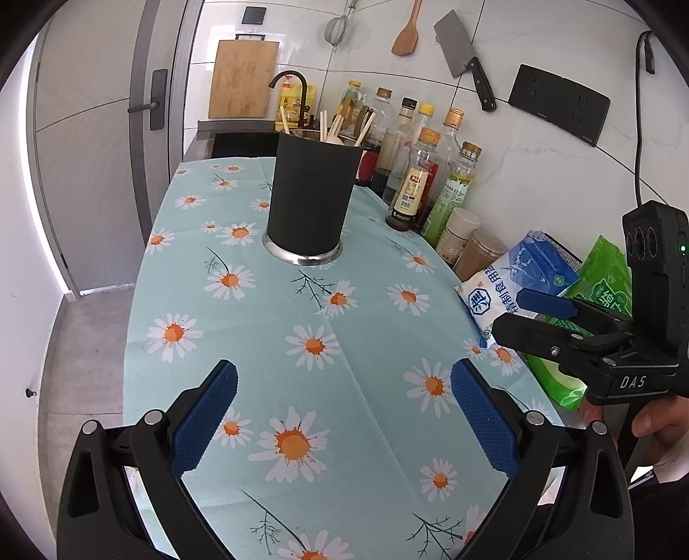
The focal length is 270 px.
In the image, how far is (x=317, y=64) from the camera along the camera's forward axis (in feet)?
2.77

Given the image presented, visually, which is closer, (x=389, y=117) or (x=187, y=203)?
(x=187, y=203)

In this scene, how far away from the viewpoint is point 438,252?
1.452ft

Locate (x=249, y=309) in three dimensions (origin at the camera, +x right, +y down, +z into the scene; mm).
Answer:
(-105, 23, 277)

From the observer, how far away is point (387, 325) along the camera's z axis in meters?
0.31

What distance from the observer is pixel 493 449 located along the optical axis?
6.7 cm

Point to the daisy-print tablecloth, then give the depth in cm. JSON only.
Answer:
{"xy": [267, 345], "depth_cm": 25.0}

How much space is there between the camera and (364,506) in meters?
0.16

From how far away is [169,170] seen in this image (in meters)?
0.93

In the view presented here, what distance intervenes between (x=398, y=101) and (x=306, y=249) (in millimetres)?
514

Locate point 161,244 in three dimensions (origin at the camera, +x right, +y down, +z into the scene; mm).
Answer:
(-268, -64, 315)

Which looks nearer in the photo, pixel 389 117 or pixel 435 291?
pixel 435 291

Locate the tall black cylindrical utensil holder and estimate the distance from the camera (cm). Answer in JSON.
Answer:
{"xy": [311, 196], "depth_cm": 29.8}

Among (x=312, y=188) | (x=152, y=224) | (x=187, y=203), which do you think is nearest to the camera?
(x=312, y=188)

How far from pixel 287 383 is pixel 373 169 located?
1.766 feet

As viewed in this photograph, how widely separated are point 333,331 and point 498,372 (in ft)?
0.71

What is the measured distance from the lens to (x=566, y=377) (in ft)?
0.82

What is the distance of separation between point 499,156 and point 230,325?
1.567 ft

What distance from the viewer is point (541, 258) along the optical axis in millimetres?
296
